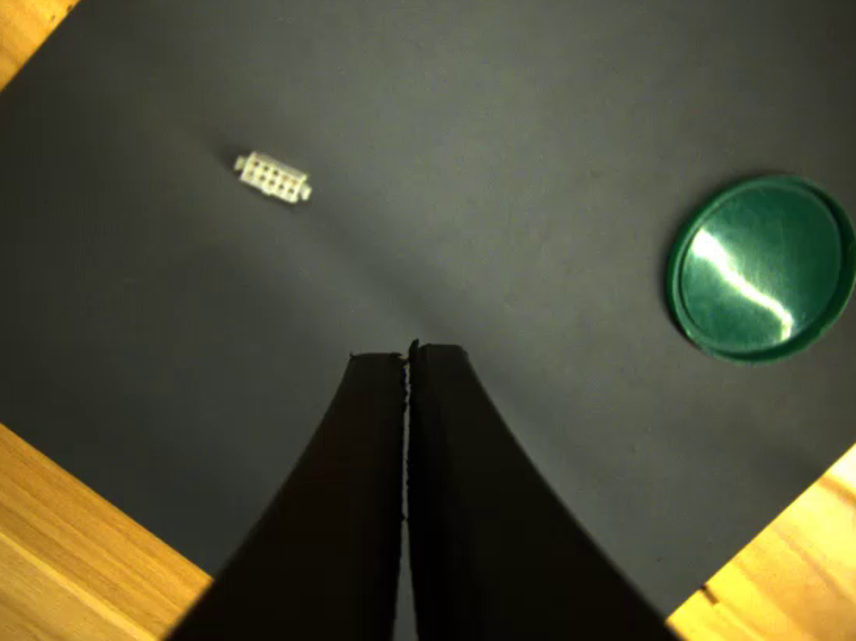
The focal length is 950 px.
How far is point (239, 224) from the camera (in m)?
0.338
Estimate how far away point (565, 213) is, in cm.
35.1
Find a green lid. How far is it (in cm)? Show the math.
Location: (764, 260)
Edges: (692, 340), (833, 199)
Apparent size = √((833 − 692)² + (340 − 199)²) = 199 px
Physical size ≈ 7.2 cm
Distance from the camera = focal length × physical size / apparent size = 950 × 7.2 / 199 = 34.4 cm
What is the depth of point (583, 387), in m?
0.364
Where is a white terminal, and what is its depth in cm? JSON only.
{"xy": [259, 173], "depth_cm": 32.8}
